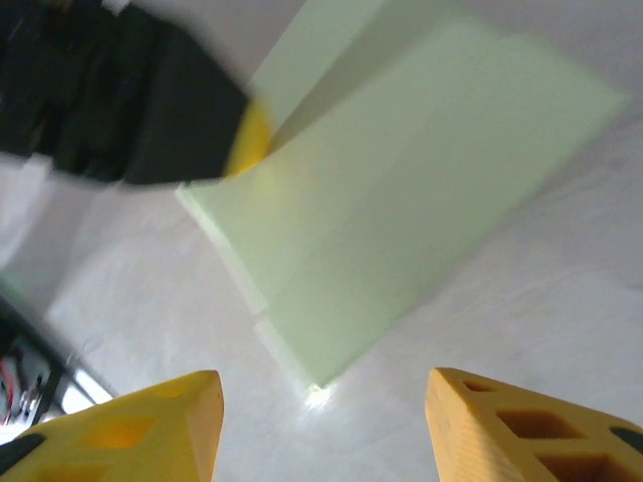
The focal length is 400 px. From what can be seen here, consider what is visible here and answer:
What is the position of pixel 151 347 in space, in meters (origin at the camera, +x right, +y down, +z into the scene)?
(-0.120, 0.077, 0.286)

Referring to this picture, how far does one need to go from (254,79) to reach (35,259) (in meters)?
0.273

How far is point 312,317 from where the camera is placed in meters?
0.163

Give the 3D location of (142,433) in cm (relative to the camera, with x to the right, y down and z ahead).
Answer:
(-3.1, 3.4, 7.1)

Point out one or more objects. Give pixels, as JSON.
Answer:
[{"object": "paper box", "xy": [402, 201]}]

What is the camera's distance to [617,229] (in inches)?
6.80

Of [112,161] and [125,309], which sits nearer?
[112,161]

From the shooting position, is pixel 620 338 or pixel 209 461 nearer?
pixel 209 461

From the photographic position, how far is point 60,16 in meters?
0.117

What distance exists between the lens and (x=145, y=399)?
0.076 metres

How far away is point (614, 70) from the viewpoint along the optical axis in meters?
0.174

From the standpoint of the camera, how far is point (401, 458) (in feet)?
0.689

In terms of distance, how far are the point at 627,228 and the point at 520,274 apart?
47mm

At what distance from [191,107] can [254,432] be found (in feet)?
0.660

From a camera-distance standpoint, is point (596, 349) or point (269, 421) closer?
point (596, 349)

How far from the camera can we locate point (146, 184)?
0.137m

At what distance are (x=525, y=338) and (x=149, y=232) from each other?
0.251m

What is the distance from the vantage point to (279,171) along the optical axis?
7.19 inches
